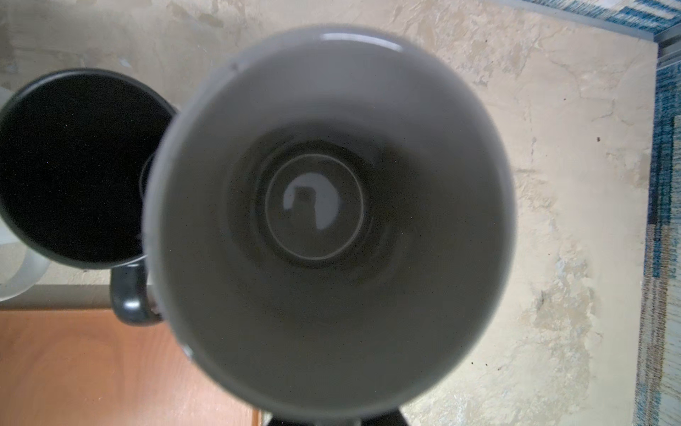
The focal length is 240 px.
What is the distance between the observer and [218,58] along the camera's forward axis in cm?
20.1

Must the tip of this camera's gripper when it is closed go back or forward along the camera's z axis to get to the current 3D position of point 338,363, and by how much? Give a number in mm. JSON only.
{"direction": "back", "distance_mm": 29}

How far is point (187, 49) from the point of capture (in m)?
0.197

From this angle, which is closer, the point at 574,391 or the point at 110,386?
the point at 110,386

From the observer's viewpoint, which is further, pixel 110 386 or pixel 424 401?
pixel 424 401

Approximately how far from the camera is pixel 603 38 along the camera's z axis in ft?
0.884

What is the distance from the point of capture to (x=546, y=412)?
0.855 feet

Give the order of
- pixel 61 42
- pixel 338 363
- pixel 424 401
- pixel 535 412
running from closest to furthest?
pixel 338 363 → pixel 61 42 → pixel 424 401 → pixel 535 412

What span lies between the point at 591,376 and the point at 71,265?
1.519 ft

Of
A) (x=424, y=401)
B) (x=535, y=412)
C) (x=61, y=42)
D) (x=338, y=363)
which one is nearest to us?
(x=338, y=363)

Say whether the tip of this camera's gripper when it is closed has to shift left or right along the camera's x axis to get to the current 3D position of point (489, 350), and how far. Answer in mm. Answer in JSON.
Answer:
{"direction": "right", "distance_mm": 159}

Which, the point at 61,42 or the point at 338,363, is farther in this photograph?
the point at 61,42

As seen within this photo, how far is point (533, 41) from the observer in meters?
0.254

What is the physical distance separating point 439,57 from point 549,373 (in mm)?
335

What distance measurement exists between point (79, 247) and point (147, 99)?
0.233 feet

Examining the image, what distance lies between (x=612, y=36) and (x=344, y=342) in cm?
43.0

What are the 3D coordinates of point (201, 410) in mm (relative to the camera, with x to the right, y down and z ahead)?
(-112, 156, 199)

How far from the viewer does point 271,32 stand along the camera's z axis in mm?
208

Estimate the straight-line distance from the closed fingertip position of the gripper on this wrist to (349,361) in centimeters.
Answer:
3.1

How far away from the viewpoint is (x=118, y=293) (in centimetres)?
12.1

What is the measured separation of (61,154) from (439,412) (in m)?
0.344

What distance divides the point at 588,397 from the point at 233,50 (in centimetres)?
49.8

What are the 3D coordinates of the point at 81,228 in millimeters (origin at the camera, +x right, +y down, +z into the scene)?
(-129, 9, 121)

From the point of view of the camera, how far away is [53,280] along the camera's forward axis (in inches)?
7.21

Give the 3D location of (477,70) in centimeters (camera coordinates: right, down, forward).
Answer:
(14.3, -13.2, 24.3)

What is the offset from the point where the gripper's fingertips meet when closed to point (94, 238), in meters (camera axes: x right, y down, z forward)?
(-0.121, -0.037, 0.026)

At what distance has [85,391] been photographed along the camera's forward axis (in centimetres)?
18.5
